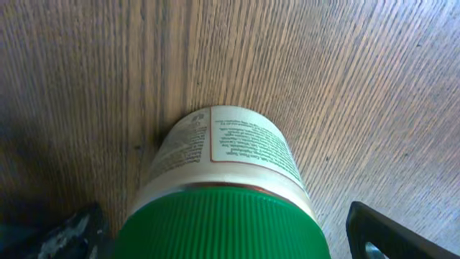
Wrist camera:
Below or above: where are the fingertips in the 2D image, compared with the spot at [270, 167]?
In the 2D image, the fingertips are below the spot at [270, 167].

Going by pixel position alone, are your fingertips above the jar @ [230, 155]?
No.

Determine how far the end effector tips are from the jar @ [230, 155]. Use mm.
35 millimeters in a straight line.

